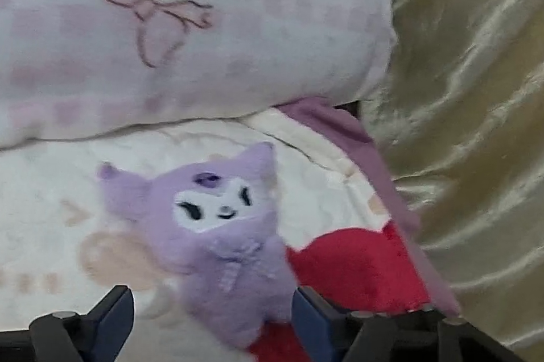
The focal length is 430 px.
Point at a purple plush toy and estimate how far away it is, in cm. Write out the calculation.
Pixel: (205, 220)
Opposite edges: (186, 166), (215, 335)
Span in the image = √((215 − 186)² + (335 − 166)²) = 171 px
Actual span ≈ 9.2 cm
Depth = focal length × actual span / span in the image = 430 × 9.2 / 171 = 23.1 cm
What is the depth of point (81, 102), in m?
0.23
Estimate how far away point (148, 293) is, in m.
0.21
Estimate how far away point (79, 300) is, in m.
0.19
